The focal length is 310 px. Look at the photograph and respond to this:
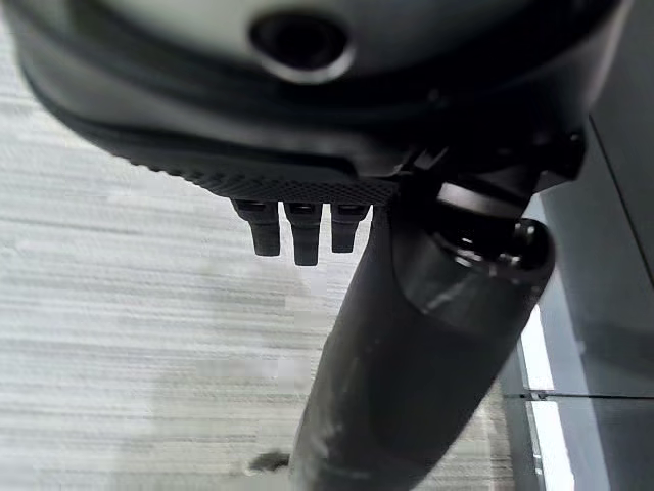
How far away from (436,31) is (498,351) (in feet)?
0.20

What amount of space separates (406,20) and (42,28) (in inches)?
2.11

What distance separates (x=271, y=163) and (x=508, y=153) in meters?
0.05

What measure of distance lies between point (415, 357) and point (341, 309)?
2.8 centimetres

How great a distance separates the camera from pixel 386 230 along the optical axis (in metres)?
0.07

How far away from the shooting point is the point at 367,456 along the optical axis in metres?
0.09

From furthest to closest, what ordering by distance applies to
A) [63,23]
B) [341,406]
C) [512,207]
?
[341,406]
[512,207]
[63,23]

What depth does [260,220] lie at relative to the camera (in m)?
0.14

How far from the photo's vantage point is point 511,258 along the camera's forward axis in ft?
0.20

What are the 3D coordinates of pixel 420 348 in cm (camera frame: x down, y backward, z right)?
(2.1, -7.0, 1.8)

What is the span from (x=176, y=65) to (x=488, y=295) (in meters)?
0.07

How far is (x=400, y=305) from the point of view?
6.9 cm

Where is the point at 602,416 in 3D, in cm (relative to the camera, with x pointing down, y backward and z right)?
(24.1, -46.6, 39.4)

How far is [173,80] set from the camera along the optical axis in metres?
0.05

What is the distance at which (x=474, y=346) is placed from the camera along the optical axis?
6.6 centimetres

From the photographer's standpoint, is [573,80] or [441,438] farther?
[441,438]

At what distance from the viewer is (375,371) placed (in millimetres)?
78

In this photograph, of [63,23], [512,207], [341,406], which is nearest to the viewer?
[63,23]

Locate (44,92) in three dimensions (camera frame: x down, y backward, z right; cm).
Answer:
(-2.9, -5.4, -5.3)

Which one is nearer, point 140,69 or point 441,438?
point 140,69

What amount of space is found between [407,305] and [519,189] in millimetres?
33

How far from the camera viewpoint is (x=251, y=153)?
0.06 m

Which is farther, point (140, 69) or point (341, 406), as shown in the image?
point (341, 406)
